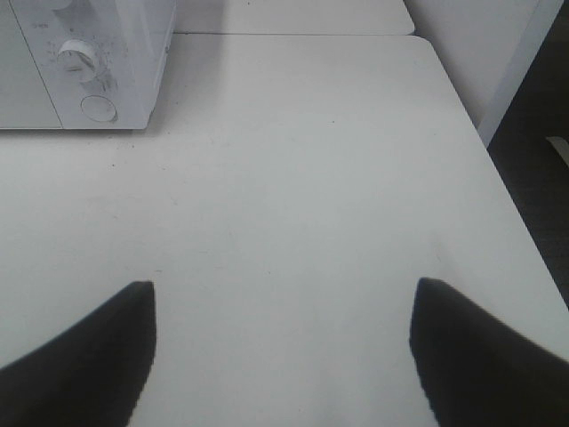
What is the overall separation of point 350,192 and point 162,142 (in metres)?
0.23

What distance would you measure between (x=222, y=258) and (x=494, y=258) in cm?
25.5

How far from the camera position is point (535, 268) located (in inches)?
16.31

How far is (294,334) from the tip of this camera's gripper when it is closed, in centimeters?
25.6

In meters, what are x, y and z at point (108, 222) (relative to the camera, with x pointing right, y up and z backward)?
(-0.172, -0.026, -0.439)

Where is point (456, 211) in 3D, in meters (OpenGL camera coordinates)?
(0.177, -0.016, -0.458)

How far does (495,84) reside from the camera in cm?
55.3

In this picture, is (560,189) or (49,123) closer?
(49,123)

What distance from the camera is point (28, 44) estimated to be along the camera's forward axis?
429 mm

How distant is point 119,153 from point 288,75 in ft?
0.83

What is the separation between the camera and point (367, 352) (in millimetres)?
353

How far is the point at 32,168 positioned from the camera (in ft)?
1.59

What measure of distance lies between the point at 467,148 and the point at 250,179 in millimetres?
260

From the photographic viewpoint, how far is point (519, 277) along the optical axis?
0.41 m

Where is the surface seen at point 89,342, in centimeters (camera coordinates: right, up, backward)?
(-3.7, -2.8, -8.5)

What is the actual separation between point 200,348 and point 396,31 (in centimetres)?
57.4

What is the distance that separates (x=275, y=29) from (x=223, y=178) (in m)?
0.33

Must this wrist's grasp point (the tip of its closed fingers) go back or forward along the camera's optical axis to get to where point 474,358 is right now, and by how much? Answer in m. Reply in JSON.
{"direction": "back", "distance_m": 0.031}

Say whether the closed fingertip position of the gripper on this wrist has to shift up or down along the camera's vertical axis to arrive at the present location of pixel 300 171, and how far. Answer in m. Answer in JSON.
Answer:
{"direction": "up", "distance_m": 0.059}

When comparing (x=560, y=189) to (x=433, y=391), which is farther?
(x=560, y=189)

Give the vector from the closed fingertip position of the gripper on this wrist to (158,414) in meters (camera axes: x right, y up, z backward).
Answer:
(-0.091, -0.126, -0.203)

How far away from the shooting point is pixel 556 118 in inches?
65.91

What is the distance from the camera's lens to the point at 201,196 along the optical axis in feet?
1.52

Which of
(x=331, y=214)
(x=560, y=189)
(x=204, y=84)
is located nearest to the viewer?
(x=331, y=214)

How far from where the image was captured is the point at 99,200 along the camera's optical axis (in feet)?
1.50

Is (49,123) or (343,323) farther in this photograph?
(49,123)

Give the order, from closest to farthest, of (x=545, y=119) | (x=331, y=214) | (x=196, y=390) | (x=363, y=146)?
(x=196, y=390) < (x=331, y=214) < (x=363, y=146) < (x=545, y=119)
